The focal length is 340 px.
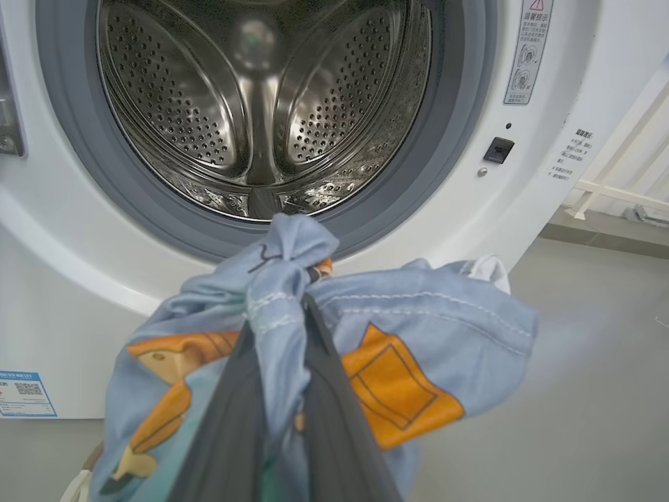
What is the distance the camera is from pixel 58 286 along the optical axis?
280mm

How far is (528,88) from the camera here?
0.960ft

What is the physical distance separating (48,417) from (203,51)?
556 millimetres

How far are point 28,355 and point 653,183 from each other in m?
2.078

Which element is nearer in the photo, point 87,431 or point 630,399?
point 87,431

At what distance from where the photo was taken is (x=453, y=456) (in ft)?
1.901

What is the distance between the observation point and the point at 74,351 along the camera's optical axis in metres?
0.337

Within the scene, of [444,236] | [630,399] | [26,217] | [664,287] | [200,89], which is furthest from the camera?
[664,287]

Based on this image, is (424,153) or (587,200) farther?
(587,200)

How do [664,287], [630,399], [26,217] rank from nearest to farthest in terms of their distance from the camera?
[26,217]
[630,399]
[664,287]

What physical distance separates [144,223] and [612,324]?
4.098 feet

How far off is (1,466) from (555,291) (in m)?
1.317

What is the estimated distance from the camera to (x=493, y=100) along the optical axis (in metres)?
0.293

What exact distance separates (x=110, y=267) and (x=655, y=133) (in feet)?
5.895

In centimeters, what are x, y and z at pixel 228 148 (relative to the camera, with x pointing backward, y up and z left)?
(-57.4, 17.9, 18.3)

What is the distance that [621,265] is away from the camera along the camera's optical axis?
141.4 centimetres

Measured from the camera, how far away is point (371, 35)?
0.519 m

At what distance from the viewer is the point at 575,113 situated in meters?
0.298

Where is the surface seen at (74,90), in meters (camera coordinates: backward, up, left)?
(-0.204, 0.108, 0.174)

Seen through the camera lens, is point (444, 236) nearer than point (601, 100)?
No

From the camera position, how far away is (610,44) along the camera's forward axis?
0.871ft

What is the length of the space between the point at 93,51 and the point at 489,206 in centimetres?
36.5

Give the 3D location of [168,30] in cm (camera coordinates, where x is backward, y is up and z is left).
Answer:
(-44.5, 31.4, 23.4)
